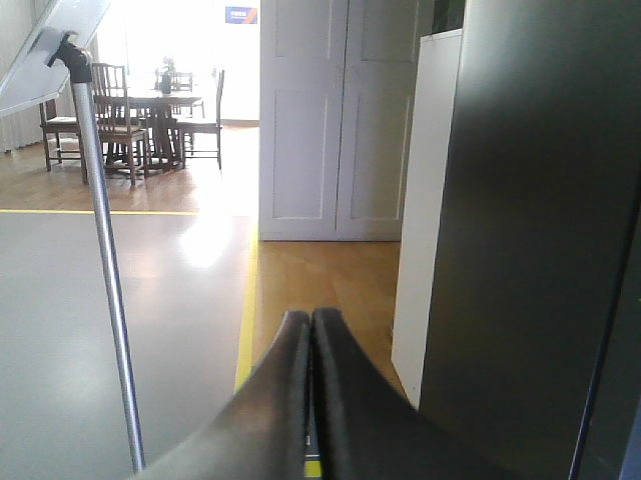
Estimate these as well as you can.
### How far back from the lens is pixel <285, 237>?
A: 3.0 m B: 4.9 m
A

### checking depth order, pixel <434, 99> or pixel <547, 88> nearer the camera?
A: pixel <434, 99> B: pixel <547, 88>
B

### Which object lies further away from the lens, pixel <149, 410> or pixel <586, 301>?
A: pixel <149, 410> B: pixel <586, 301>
A

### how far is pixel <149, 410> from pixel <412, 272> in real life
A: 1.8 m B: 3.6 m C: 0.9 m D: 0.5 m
C

